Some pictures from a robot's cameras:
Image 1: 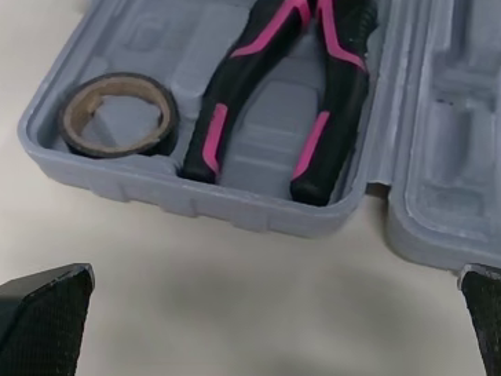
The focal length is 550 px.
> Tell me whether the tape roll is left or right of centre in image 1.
left
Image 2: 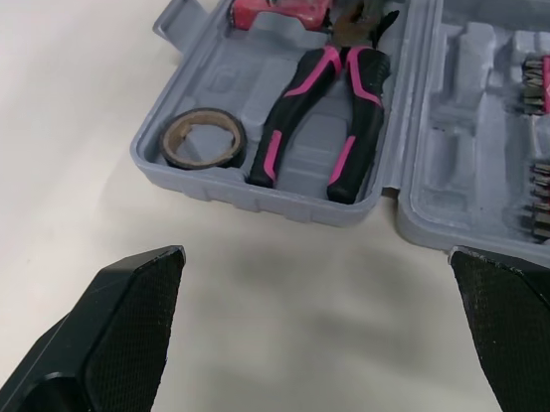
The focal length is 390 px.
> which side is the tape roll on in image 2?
left
